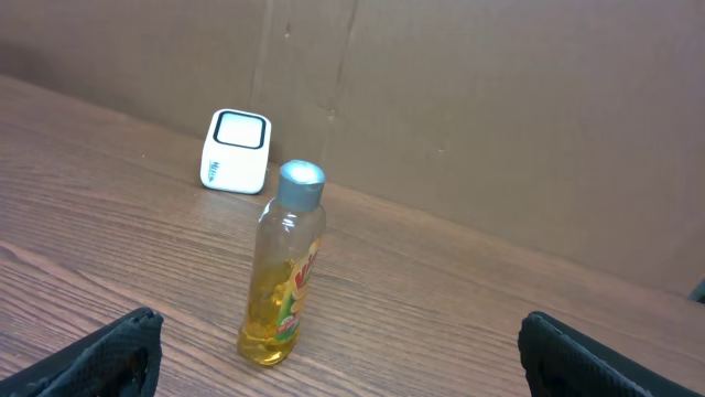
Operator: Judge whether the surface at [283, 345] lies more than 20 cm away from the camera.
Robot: yes
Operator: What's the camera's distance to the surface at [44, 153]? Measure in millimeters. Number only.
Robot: 487
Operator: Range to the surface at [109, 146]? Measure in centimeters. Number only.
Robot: 55.5
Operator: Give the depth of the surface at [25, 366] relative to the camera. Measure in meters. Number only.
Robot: 0.241
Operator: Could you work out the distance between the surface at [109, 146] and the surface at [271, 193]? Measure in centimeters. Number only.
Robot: 26.6
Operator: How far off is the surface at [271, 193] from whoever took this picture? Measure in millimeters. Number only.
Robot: 552
